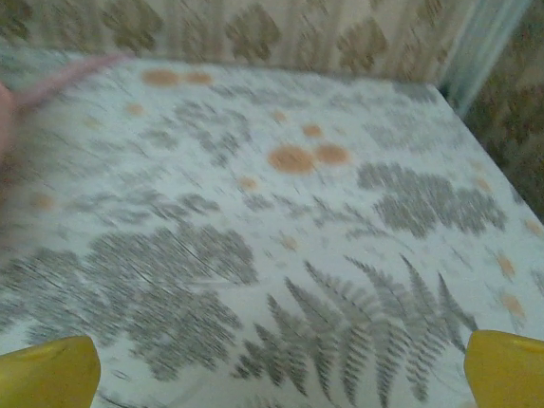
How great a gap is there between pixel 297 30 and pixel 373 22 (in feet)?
0.313

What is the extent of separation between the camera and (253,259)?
24.7 cm

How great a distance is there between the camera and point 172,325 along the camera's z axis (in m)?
0.208

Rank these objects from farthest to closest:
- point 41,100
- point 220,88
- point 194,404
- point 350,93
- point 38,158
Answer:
1. point 350,93
2. point 220,88
3. point 41,100
4. point 38,158
5. point 194,404

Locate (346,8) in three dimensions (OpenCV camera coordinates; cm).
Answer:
(8.9, -23.6, 44.6)

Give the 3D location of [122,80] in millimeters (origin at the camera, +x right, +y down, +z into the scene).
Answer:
(-154, -128, 386)

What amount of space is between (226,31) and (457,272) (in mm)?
373

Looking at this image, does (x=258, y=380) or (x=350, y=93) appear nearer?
(x=258, y=380)

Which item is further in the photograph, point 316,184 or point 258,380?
point 316,184

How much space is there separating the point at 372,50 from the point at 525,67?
0.584 feet

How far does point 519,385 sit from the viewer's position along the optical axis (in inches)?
2.90

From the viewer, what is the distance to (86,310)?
0.679 ft

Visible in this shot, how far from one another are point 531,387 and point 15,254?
26.0cm

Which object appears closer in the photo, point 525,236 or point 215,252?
point 215,252

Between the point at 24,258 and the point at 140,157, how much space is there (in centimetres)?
11.5

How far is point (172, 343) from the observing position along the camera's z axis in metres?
0.200

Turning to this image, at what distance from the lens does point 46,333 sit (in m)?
0.195

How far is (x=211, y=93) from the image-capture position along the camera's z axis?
39.0cm

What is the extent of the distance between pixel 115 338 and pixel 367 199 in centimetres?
21.0

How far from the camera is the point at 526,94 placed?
16.28 inches

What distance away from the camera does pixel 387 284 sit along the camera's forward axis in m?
0.247

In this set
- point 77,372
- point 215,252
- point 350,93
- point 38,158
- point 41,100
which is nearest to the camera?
point 77,372

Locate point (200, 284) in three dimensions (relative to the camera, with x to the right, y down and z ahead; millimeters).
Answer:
(-44, 50, 229)
